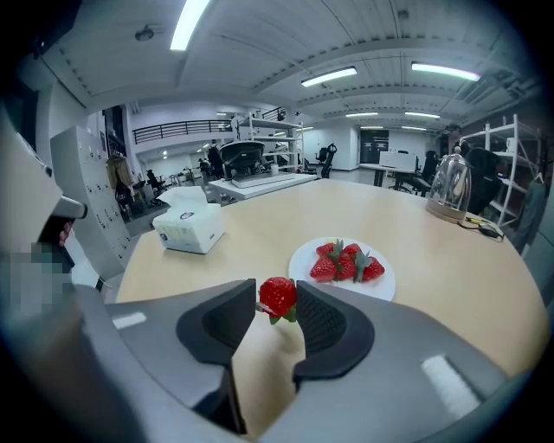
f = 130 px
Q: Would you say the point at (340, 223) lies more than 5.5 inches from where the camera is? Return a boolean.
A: True
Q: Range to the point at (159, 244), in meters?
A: Around 0.272 meters
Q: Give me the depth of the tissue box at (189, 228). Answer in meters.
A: Around 0.206 meters
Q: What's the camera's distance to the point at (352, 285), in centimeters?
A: Around 14.2 centimeters
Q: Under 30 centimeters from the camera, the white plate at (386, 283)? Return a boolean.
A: True
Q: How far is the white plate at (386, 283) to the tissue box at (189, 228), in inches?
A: Around 12.5 inches
